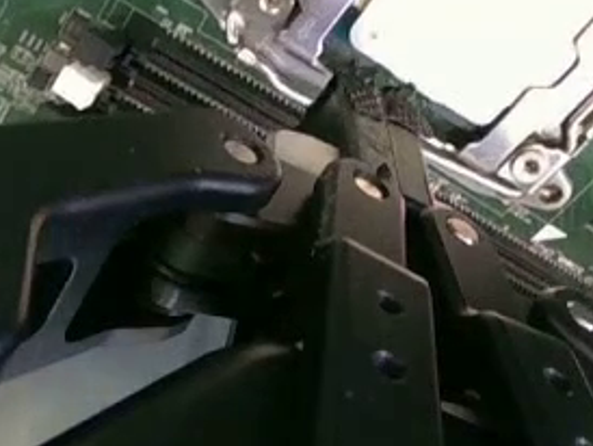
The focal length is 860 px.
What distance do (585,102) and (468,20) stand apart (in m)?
0.034

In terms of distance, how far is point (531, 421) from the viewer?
86 mm

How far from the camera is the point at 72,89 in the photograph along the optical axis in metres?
0.173

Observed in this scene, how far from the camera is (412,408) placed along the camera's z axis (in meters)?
0.079

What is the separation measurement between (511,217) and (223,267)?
11.7cm

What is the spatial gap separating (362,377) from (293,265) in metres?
0.031

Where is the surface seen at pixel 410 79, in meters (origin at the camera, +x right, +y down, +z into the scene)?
(0.024, -0.030, 0.179)

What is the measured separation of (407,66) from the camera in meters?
0.177

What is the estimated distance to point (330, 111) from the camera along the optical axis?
15.0 centimetres

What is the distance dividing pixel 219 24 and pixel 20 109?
0.052m

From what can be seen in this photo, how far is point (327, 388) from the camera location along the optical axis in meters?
0.076

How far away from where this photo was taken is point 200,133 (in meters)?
0.110

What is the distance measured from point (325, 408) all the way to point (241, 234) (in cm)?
3.9

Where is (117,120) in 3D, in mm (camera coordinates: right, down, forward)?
(-22, -13, 104)

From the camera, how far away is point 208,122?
113 mm

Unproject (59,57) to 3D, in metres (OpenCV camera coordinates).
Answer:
(-0.052, -0.036, 0.186)

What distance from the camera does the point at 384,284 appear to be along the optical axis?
0.096 meters

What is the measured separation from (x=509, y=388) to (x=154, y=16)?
12.2cm
